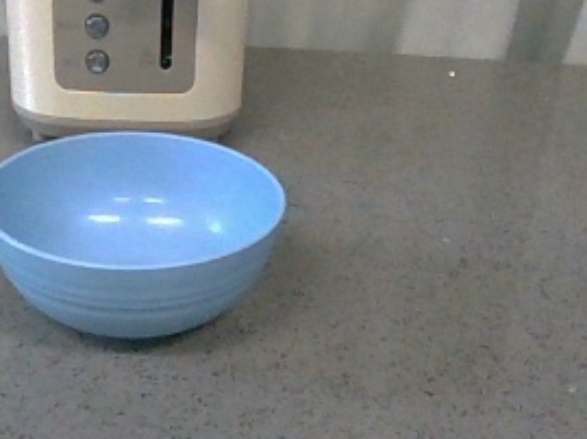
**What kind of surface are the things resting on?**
They are on a grey speckled countertop.

**In this picture, how far from the camera is the spot at (170, 103)? No need to be exact.**
0.54 metres

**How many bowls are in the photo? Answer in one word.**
One

**How far off is the blue bowl at (129, 231) from whoever took this picture? No need to be exact.**
0.44 metres

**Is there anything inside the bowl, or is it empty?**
The bowl is empty.

